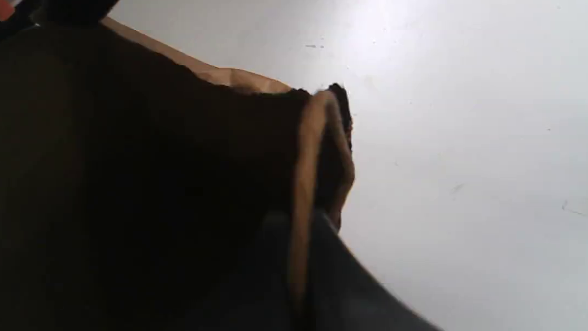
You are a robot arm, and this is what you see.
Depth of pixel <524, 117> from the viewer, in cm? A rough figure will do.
The camera is separated from pixel <524, 117> by 49 centimeters.
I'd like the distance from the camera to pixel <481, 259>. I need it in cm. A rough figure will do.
In this image, the depth of pixel <481, 259> is roughly 43 centimeters.
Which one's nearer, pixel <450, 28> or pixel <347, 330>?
Pixel <450, 28> and pixel <347, 330> differ in depth, and the closer of them is pixel <347, 330>.
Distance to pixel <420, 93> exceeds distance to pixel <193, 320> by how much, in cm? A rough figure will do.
Pixel <420, 93> sits deeper in the scene than pixel <193, 320>, by 43 centimeters.
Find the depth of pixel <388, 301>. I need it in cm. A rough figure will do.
Pixel <388, 301> sits 8 centimeters from the camera.
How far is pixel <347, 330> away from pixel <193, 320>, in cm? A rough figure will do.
In the real scene, pixel <347, 330> and pixel <193, 320> are separated by 2 centimeters, point to point.
